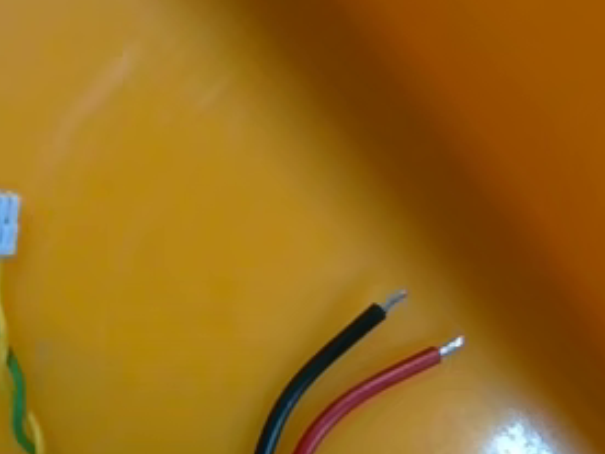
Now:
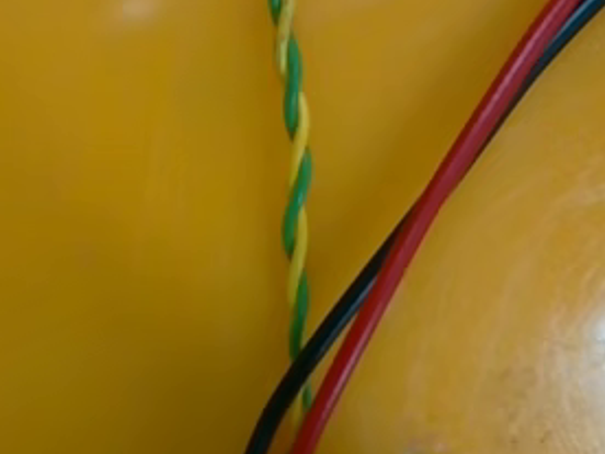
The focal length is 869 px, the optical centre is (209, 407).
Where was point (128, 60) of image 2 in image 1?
out of view
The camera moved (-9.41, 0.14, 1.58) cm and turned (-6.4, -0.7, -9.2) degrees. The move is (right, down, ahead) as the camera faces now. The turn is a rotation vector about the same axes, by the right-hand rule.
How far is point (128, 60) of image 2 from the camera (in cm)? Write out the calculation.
Same point in image 1: out of view, so can't triangulate
Depth by eye: about 7.1 cm
